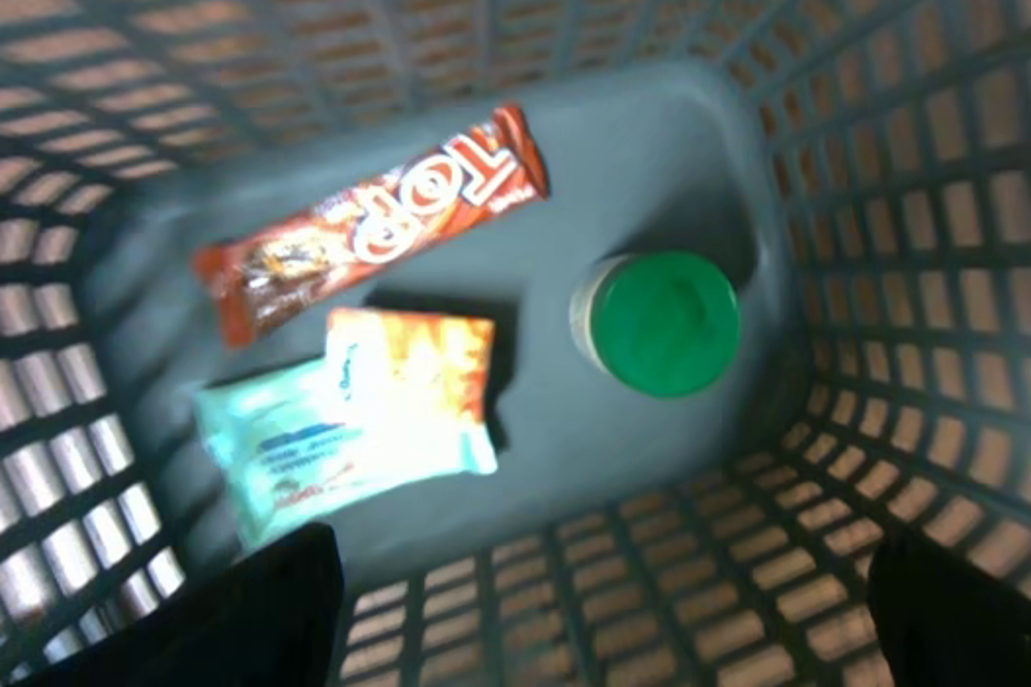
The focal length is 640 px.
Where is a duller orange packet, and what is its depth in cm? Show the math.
Location: (268, 274)
Opposite edges: (216, 301), (537, 147)
Span in pixels = sqrt((537 - 216)^2 + (301 - 147)^2) = 356 px
Physical span: about 17.9 cm
Distance = focal length * physical span / span in pixels = 640 * 17.9 / 356 = 32.2 cm
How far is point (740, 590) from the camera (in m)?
0.27
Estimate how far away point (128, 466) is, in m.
0.30
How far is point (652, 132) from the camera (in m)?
0.36
